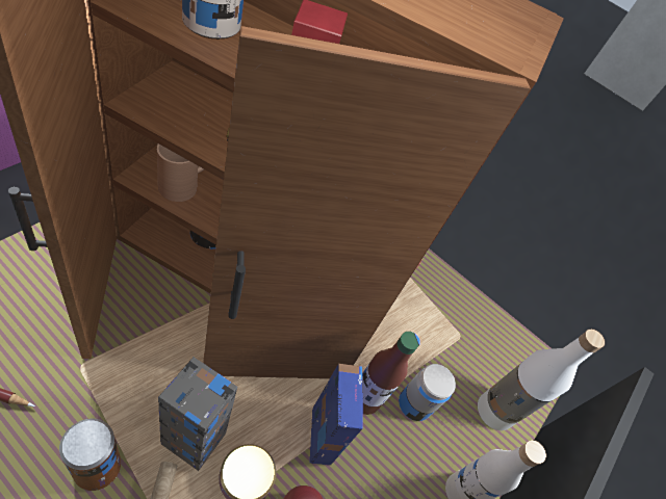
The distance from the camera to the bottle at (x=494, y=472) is 751 mm.
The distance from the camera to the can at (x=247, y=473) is 780 mm.
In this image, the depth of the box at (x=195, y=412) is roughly 654 mm.
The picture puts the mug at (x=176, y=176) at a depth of 834 mm.
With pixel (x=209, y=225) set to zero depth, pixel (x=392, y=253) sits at -230 mm.
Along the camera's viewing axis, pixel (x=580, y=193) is 2506 mm out.
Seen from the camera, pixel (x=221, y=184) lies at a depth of 930 mm.
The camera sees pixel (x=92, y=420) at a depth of 692 mm.
